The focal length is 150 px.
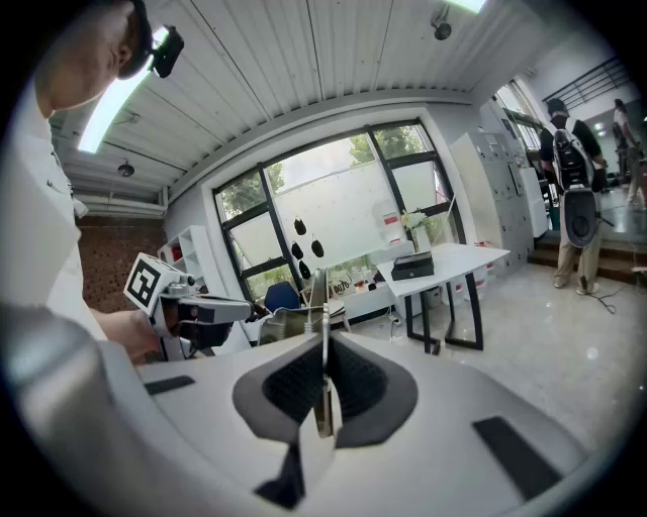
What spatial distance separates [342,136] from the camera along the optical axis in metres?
1.96

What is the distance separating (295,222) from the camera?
7.000 ft

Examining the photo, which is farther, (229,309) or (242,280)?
(242,280)

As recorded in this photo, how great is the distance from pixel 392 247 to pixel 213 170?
2.69 meters

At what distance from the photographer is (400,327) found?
1.46 m

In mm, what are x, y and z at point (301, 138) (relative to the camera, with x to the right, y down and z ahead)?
(-362, -1649, 1826)

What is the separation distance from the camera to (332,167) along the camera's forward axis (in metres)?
2.05

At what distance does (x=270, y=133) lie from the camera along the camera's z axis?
5.354ft

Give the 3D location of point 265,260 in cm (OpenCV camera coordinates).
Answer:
(-96.4, 7.5, 226.3)

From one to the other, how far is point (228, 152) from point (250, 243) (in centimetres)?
138.8

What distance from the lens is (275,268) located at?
7.378 feet

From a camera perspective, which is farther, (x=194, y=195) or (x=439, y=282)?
(x=194, y=195)

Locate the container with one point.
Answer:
(413, 266)

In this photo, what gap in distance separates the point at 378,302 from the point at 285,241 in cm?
149.9

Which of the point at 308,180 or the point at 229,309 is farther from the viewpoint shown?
the point at 308,180

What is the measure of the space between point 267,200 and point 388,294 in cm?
210.6

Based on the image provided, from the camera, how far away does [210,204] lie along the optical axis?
201.4cm

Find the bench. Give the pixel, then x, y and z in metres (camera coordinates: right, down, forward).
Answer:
(455, 260), at (0.795, 0.030, 0.781)

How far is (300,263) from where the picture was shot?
220.3cm
